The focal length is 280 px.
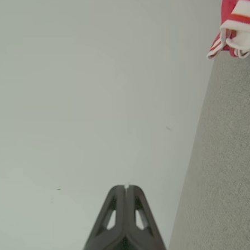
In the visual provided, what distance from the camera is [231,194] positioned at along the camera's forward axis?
0.26 meters

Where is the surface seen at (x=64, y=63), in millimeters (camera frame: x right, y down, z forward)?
(-124, -123, 596)

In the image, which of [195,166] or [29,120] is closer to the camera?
[195,166]

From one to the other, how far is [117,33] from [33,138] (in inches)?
11.52

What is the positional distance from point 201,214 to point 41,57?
1.474ft

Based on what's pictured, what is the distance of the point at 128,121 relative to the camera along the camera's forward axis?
62.7 centimetres

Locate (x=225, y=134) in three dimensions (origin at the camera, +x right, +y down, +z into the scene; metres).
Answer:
(0.108, 0.010, 0.297)

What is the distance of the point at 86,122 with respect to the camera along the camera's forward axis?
2.064ft

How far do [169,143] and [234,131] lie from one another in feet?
1.21

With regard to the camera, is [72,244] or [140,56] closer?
[140,56]

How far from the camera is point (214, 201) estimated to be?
0.29 m

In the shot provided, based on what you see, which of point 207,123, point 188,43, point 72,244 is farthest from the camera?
point 72,244

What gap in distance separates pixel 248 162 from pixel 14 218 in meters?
0.65

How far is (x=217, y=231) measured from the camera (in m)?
0.27

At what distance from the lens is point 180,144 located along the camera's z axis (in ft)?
2.11

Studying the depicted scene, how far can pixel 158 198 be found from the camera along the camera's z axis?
2.233ft

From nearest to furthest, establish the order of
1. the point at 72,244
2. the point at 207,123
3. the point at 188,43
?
the point at 207,123 < the point at 188,43 < the point at 72,244

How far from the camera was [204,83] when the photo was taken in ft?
1.98

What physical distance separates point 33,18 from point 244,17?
0.49 meters

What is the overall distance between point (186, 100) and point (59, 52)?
11.05 inches

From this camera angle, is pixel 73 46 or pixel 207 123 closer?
pixel 207 123

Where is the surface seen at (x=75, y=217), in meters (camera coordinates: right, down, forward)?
(-0.132, 0.244, 0.699)

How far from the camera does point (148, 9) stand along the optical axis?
56.9cm
